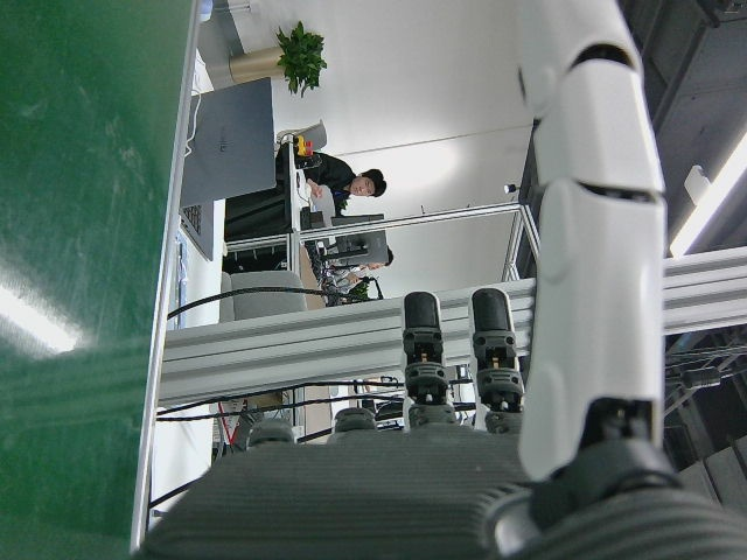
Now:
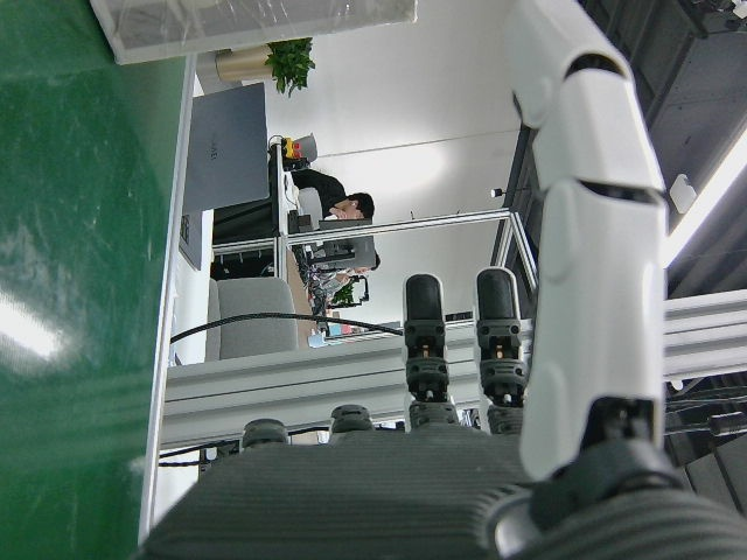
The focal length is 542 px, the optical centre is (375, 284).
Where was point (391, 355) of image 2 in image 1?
[379, 316]
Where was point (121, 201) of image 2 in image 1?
[124, 163]
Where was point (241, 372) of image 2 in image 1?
[240, 334]
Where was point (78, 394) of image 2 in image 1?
[85, 318]
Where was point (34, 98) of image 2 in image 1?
[45, 65]
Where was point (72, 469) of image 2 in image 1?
[80, 377]
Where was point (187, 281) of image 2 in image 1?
[198, 270]
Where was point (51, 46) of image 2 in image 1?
[59, 22]
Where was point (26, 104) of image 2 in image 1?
[38, 69]
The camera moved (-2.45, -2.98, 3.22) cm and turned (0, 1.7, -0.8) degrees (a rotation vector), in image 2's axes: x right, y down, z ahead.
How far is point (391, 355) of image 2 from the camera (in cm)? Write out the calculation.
Match in image 1: (379, 316)
Lens distortion: small
Corrected for the turn = (379, 316) rotated by (0, -1.7, 0.8) degrees = (362, 316)
Shift in y = 316 - 355 = -39 px
Pixels from centre = 316 - 284 = 32 px
Depth = (focal length × move down - pixels from centre × move ahead) / shift = (542 × (-2.98) - 32 × 3.22) / (-39) = (-1615.16 - 103.04) / (-39) = -1718.2 / (-39) = 44.1 cm
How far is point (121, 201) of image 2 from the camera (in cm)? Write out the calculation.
Match in image 1: (124, 163)
Lens distortion: small
Corrected for the turn = (124, 163) rotated by (0, -1.7, 0.8) degrees = (106, 158)
Shift in y = 158 - 201 = -43 px
Pixels from centre = 158 - 284 = -126 px
Depth = (focal length × move down - pixels from centre × move ahead) / shift = (542 × (-2.98) - (-126) × 3.22) / (-43) = (-1615.16 - (-405.72)) / (-43) = -1209.44 / (-43) = 28.1 cm
